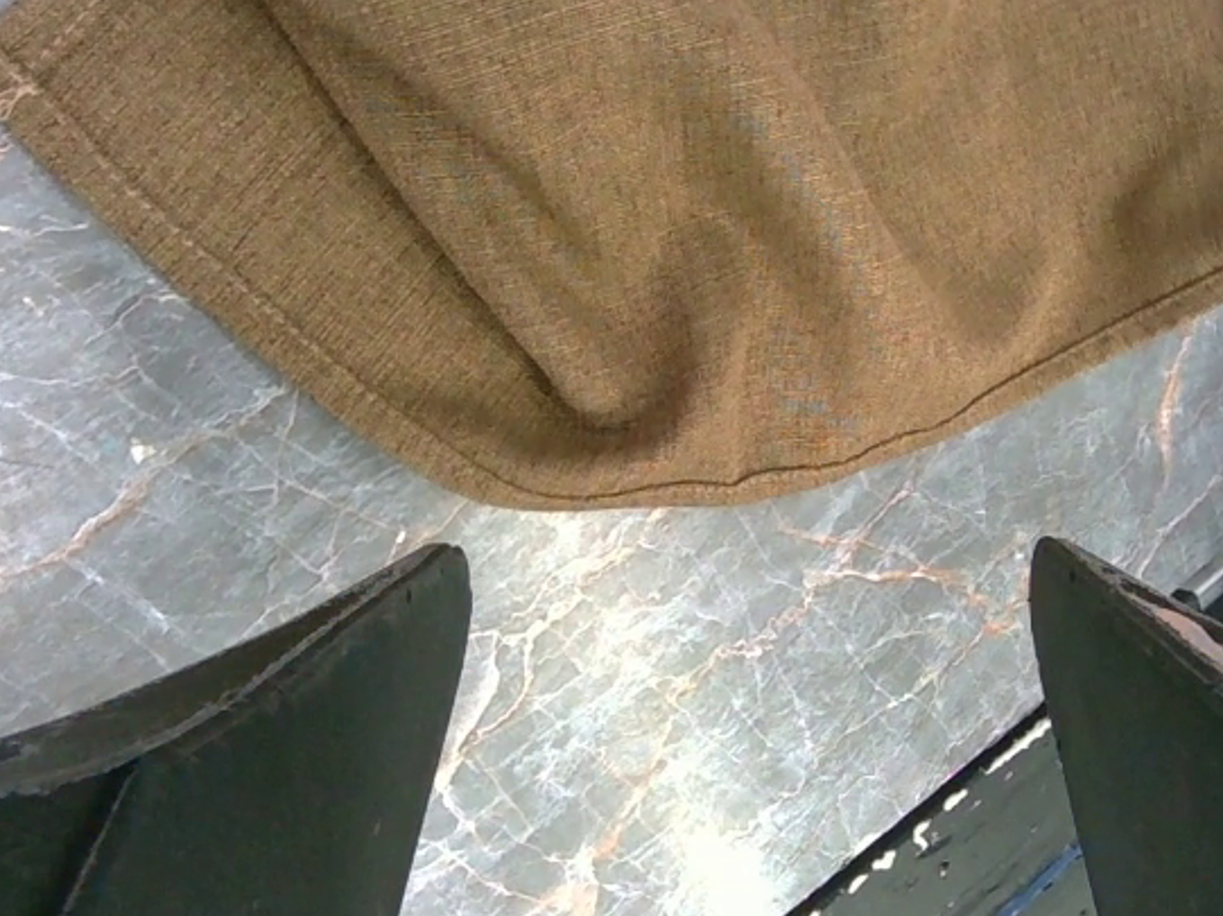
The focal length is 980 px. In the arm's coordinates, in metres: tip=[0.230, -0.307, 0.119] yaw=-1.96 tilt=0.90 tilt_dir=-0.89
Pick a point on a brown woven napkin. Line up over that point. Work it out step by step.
Brown woven napkin: pixel (672, 191)
Going straight down, the gripper lands at: (539, 484)
Offset right in the image ≈ 0.034 m
Offset up in the image ≈ 0.069 m
Image right, in the arm's axes = (cos(yaw), sin(yaw)) = (cos(-1.96), sin(-1.96)) = (-0.379, -0.925)
Image up, in the arm's axes = (-sin(yaw), cos(yaw)) = (0.925, -0.379)
Move = offset right · image right + offset up · image up = 0.034 · (-0.379, -0.925) + 0.069 · (0.925, -0.379) = (0.051, -0.058) m
Goal = tip + move = (0.230, -0.307) + (0.051, -0.058) = (0.281, -0.365) m
Distance to move = √(0.051² + (-0.058)²) = 0.077 m
Lined up to begin with (within 0.02 m)? 0.077 ≥ 0.02, so no
